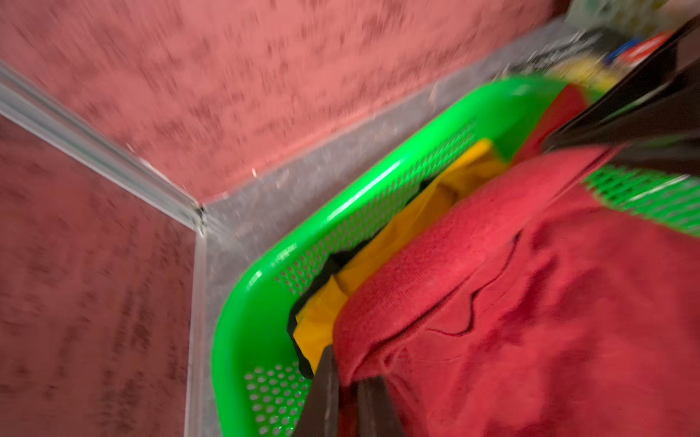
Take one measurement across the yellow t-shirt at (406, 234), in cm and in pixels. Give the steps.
Actual size ≈ 27.2 cm
Edge pixels: (300, 348), (492, 144)
Size in pixels = √((492 − 300)² + (348 − 144)²) = 280 px
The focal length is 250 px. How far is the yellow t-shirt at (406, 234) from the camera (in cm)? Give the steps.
Distance from the camera = focal length × actual size ÷ size in pixels = 250 × 27.2 ÷ 280 = 24.3 cm
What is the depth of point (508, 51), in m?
0.396
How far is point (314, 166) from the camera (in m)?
0.406
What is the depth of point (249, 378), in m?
0.195
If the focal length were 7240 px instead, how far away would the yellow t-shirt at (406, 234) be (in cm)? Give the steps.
Distance from the camera = focal length × actual size ÷ size in pixels = 7240 × 27.2 ÷ 280 = 703.3 cm
